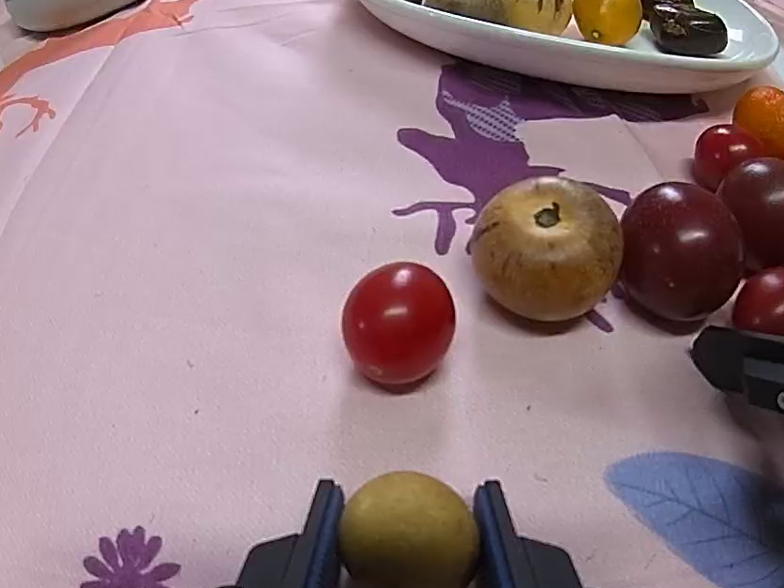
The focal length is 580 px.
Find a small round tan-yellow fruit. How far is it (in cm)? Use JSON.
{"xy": [408, 539], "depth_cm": 10.0}
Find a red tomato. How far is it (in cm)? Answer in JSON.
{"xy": [398, 310], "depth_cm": 13.2}
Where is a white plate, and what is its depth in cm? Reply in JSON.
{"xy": [632, 69], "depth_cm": 20.1}
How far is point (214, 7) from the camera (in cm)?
29.7
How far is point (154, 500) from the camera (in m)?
0.12
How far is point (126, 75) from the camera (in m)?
0.25
